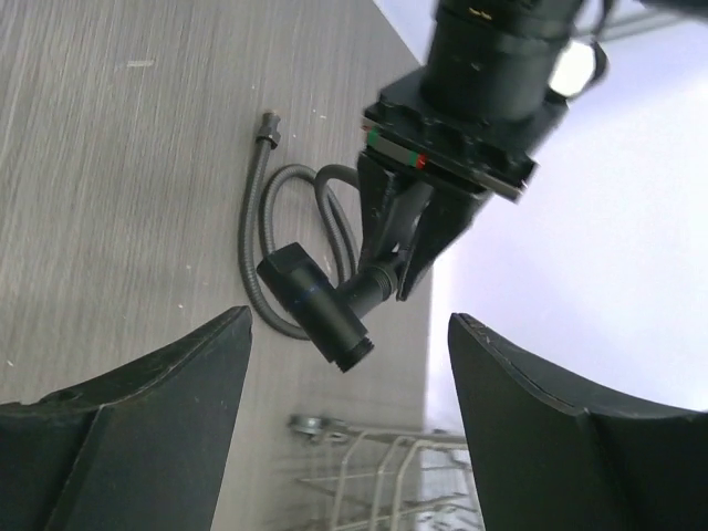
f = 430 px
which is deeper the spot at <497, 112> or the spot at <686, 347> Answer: spot at <686, 347>
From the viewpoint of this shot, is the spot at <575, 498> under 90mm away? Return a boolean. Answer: True
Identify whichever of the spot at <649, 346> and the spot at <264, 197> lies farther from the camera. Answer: spot at <649, 346>
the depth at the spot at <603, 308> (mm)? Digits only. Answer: 674
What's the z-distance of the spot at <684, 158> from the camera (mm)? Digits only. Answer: 654
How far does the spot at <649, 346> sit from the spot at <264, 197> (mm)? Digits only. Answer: 589
